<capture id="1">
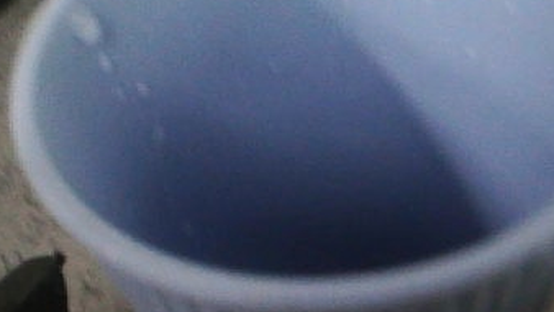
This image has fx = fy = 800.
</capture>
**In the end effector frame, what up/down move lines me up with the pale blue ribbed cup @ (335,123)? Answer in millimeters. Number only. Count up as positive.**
10

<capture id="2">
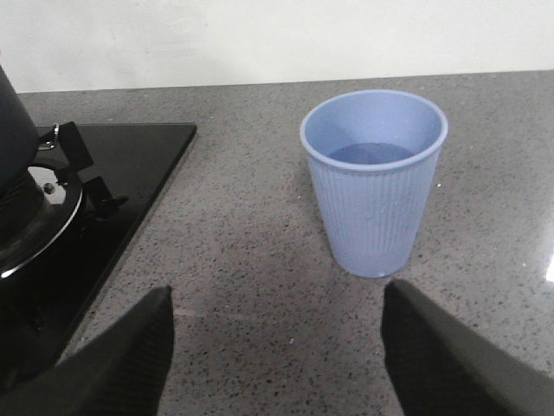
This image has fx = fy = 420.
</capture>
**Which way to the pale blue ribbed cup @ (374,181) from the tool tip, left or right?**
right

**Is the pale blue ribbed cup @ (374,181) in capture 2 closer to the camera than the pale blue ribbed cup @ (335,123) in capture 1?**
No.

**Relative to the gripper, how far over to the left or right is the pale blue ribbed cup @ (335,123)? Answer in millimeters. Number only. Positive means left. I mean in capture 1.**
1

